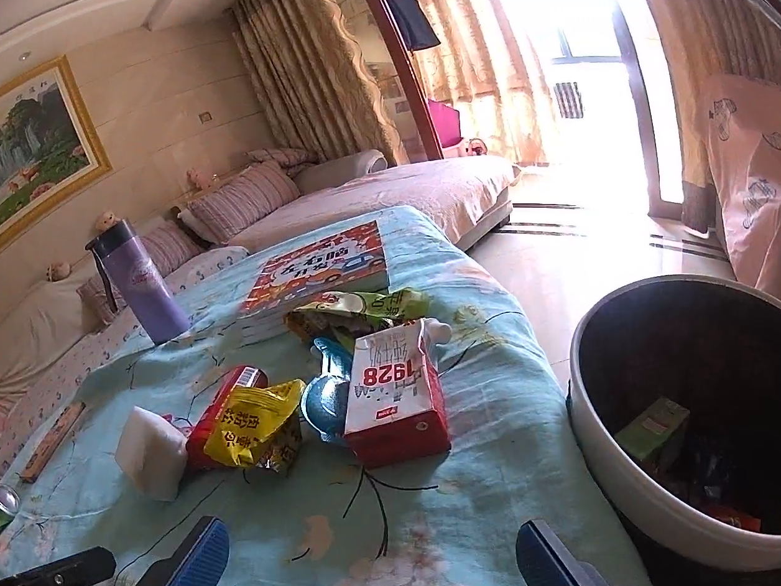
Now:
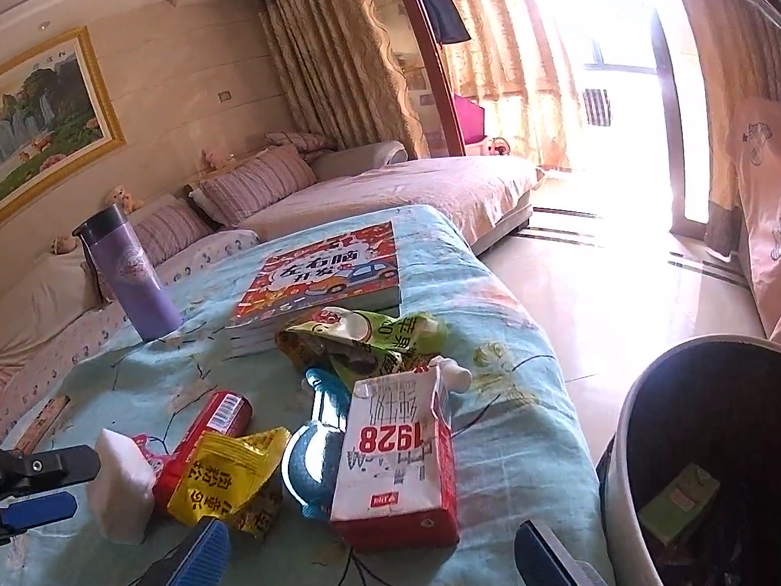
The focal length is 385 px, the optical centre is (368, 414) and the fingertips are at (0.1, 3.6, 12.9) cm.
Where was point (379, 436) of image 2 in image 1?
[379, 373]
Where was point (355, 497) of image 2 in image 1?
[363, 415]
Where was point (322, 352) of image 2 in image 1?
[325, 326]
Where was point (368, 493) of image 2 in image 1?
[373, 411]
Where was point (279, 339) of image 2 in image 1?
[287, 319]
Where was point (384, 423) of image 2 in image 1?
[382, 364]
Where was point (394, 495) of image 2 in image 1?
[394, 408]
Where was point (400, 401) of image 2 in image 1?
[394, 348]
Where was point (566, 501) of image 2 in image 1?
[533, 405]
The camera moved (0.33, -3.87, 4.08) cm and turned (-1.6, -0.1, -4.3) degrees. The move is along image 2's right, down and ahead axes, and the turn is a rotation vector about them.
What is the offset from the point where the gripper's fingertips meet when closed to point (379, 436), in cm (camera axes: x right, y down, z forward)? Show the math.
Same point in image 1: (379, 373)
Lens distortion: small
With the camera's turn undone = (379, 373) rotated by (1.6, 0.1, 4.3) degrees = (383, 363)
Disparity in y = 363 - 436 = -73 px
Pixels from centre = 363 - 414 = -51 px
Depth = (focal length * move down - pixels from centre * move ahead) / disparity = (385 * (-3.87) - (-51) * 4.08) / (-73) = (-1489.95 - (-208.08)) / (-73) = -1281.87 / (-73) = 17.6 cm
Right of the camera = (x - centre x) * depth / focal length = (379 - 368) * 17.6 / 385 = 0.5 cm
Down from the camera = (y - centre y) * depth / focal length = (436 - 414) * 17.6 / 385 = 1.0 cm
From the fingertips = (right, down, depth) - fingertips = (0.5, 1.0, 17.6) - (0.1, 3.6, 12.9) = (0.4, -2.6, 4.7) cm
Between the fingers? no
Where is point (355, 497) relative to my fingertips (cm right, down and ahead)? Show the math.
Same point in image 1: (363, 415)
Lens distortion: small
With the camera's turn undone = (363, 415) rotated by (1.6, 0.1, 4.3) degrees = (364, 404)
Disparity in y = 404 - 497 = -93 px
Pixels from centre = 404 - 414 = -10 px
Depth = (focal length * move down - pixels from centre * move ahead) / disparity = (385 * (-3.87) - (-10) * 4.08) / (-93) = (-1489.95 - (-40.8)) / (-93) = -1449.15 / (-93) = 15.6 cm
Right of the camera = (x - centre x) * depth / focal length = (355 - 368) * 15.6 / 385 = -0.5 cm
Down from the camera = (y - centre y) * depth / focal length = (497 - 414) * 15.6 / 385 = 3.4 cm
From the fingertips = (right, down, depth) - fingertips = (-0.5, 3.4, 15.6) - (0.1, 3.6, 12.9) = (-0.6, -0.2, 2.7) cm
Between the fingers? no
